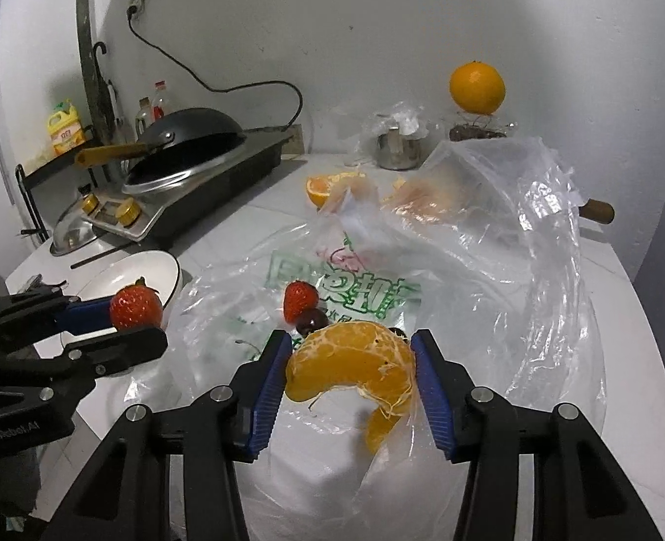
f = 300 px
Q: Compute the depth of point x=155, y=30 in camera coordinates.
a: 13.6 centimetres
b: 126.6 centimetres
c: 28.7 centimetres
d: 60.2 centimetres
A: d
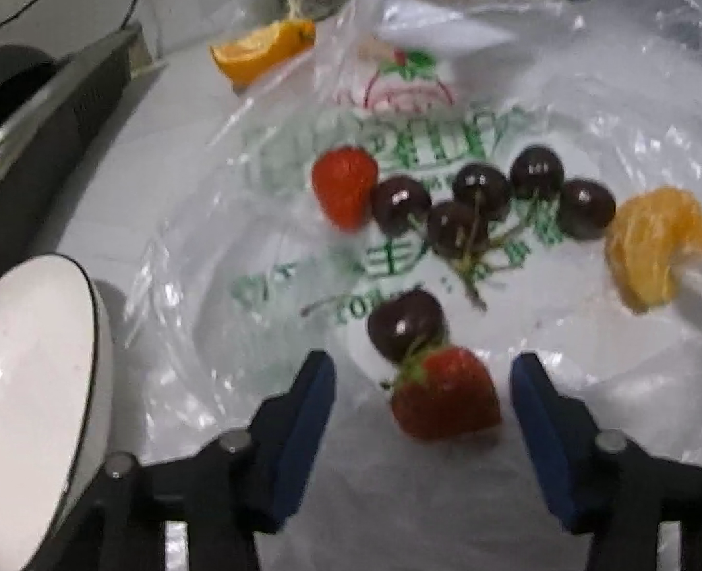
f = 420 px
Q: Compute the depth of point x=481, y=167 in camera coordinates.
a: 17.9 centimetres
b: 8.5 centimetres
A: a
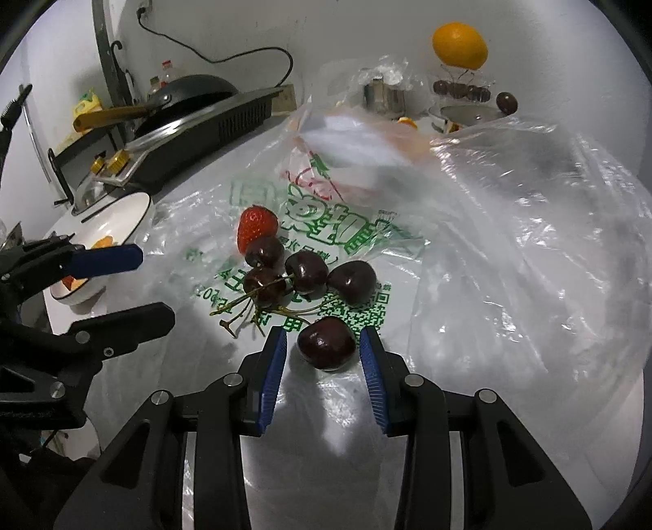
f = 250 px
Q: Compute the depth of point x=291, y=86 in camera coordinates.
a: 81.6 centimetres
b: 52.8 centimetres
c: 126.1 centimetres
A: b
